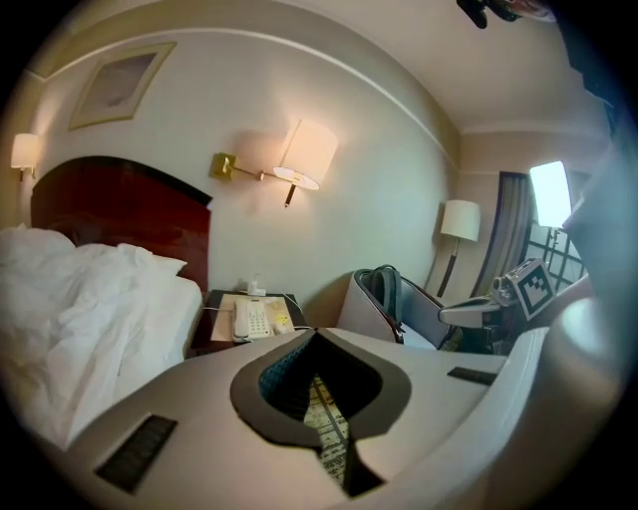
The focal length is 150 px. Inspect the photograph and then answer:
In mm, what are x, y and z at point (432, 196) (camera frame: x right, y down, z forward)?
(1240, -584, 1330)

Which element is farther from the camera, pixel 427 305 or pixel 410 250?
pixel 410 250

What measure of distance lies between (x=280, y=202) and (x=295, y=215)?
114 mm

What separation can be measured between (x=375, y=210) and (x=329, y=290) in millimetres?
697

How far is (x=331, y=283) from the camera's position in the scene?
1.107m

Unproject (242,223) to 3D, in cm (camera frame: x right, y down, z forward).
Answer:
(-39.7, -15.1, 76.9)

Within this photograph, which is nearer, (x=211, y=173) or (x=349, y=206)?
(x=211, y=173)

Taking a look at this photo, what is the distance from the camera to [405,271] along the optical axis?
1.452m

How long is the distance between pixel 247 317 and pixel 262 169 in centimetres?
73.4

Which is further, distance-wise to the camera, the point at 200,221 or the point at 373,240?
the point at 373,240

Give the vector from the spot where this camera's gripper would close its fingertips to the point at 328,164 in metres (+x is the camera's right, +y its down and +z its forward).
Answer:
(0.055, -0.483, 0.579)

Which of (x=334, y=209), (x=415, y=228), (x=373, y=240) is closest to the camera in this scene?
(x=334, y=209)

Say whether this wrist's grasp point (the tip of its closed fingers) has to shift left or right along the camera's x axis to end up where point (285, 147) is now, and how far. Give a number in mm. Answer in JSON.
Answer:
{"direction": "left", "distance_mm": 141}

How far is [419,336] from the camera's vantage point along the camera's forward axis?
943mm

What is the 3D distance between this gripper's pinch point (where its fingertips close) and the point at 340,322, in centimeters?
105.3

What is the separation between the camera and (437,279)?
1687 mm

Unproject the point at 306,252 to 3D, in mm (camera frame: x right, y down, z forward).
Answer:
(-59, 7, 961)

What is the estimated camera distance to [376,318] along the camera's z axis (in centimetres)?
71.2

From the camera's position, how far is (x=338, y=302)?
119.4 cm

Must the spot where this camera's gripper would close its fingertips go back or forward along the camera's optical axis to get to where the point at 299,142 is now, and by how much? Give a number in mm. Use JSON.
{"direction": "forward", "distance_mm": 457}

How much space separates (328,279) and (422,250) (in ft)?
3.890

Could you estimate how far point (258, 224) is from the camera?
804 millimetres

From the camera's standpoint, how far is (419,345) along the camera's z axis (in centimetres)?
84.4

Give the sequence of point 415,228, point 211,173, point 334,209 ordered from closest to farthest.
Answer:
point 211,173 → point 334,209 → point 415,228

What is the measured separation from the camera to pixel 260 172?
72.8 cm

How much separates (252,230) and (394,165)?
3.800 feet

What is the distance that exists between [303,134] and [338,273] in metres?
0.891
